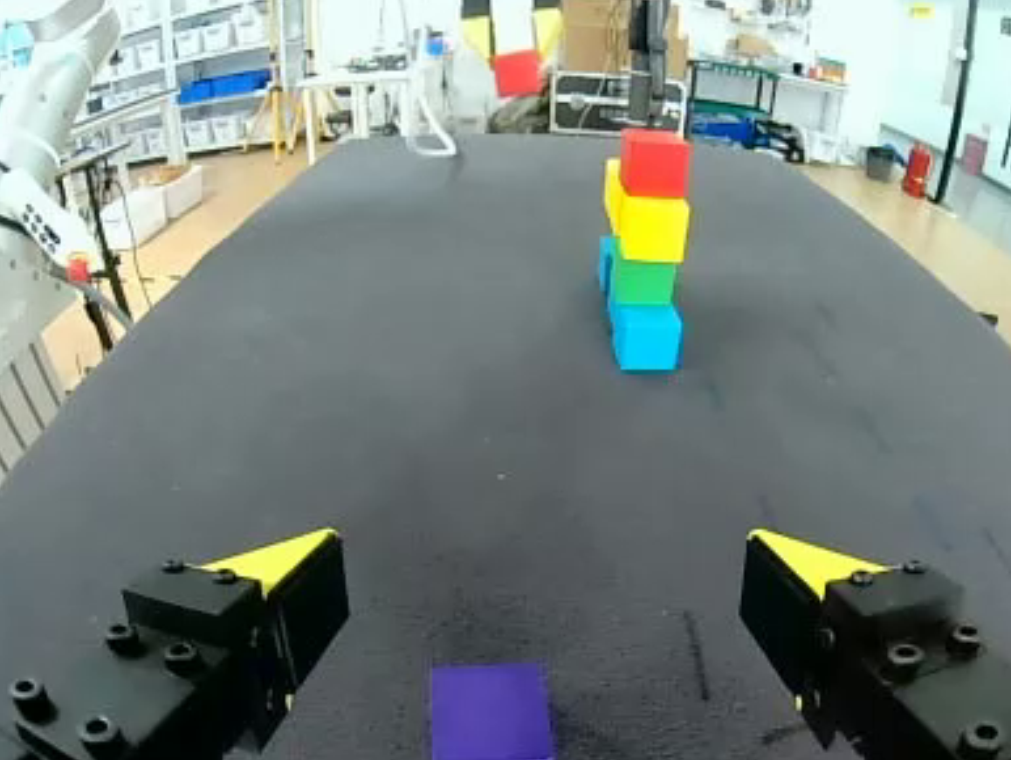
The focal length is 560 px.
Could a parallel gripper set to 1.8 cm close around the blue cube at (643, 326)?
No.
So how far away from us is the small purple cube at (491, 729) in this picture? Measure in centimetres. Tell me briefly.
About 11.2 cm.
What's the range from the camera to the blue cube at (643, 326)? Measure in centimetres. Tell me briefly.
Roughly 28.6 cm.
